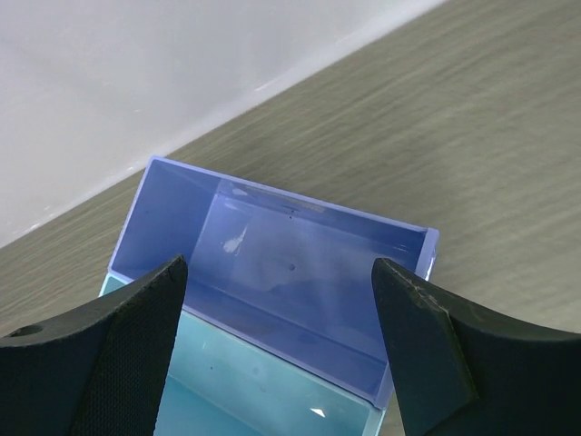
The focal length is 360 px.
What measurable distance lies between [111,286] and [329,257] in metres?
0.136

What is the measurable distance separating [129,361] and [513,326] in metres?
0.094

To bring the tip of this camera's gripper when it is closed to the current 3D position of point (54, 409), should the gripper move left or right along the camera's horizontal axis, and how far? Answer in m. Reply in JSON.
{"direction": "left", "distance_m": 0.040}

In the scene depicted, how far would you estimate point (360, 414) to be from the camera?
0.205m

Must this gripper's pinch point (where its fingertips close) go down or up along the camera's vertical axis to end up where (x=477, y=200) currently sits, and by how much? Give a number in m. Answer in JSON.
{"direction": "up", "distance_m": 0.030}

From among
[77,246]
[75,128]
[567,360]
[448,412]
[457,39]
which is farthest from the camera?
[77,246]

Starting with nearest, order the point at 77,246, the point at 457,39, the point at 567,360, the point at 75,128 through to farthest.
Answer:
the point at 567,360 < the point at 457,39 < the point at 75,128 < the point at 77,246

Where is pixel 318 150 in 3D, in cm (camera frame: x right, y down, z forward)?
(1.9, -4.9, 25.2)

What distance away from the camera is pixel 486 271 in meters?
0.198

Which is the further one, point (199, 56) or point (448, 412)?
point (199, 56)

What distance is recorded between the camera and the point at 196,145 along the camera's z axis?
295 millimetres

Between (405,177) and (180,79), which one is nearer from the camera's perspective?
(405,177)

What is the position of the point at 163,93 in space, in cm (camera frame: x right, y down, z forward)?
(-9.1, -9.0, 25.3)

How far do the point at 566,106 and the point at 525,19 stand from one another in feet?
0.204

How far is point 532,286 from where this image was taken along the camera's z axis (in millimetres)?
189

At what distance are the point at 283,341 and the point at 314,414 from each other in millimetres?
66

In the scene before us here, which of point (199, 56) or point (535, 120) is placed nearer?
point (535, 120)

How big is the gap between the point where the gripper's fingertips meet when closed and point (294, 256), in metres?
0.093

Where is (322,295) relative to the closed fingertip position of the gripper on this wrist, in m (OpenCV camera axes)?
(0.024, 0.030, 0.080)

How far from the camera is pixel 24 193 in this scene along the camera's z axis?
0.309m

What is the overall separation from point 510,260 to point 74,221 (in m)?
0.355

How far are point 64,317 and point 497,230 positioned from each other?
0.207 metres

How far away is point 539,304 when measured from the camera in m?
0.186

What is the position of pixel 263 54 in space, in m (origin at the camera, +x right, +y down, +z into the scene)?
(-0.019, -0.116, 0.248)

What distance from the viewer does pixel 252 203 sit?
255 millimetres

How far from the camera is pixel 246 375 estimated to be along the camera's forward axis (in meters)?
0.238

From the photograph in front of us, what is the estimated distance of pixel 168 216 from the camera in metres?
0.243
